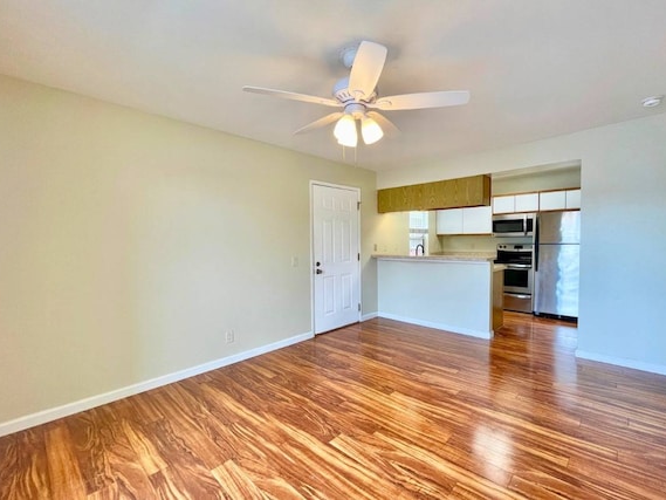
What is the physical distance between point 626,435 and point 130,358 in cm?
372

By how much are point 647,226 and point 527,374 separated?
5.84ft

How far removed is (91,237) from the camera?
100 inches

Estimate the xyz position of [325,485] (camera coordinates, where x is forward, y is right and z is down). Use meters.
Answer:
(1.71, -0.03, 1.26)

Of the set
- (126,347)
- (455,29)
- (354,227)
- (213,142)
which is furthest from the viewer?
(354,227)

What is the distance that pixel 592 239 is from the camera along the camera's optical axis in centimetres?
316

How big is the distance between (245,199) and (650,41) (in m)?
3.31

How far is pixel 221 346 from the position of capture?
335 centimetres

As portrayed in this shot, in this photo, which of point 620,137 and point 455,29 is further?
point 620,137

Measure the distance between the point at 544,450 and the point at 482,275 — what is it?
242 centimetres

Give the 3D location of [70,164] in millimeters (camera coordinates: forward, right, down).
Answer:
(2456, -1947, -637)

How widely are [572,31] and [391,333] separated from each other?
11.6 feet

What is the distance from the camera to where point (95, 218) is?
2.56m

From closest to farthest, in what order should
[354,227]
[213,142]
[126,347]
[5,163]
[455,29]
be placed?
[455,29] → [5,163] → [126,347] → [213,142] → [354,227]

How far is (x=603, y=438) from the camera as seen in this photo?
1.98m

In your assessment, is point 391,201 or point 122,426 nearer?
point 122,426

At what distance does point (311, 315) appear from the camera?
13.8 feet

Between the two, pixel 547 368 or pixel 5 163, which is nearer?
pixel 5 163

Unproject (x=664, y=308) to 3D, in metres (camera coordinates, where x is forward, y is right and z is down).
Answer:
(2.81, 3.05, 0.54)

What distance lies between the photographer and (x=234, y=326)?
11.3 ft

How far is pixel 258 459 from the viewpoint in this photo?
76.0 inches

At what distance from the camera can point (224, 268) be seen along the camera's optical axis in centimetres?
334

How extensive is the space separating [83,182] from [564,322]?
6.07 m
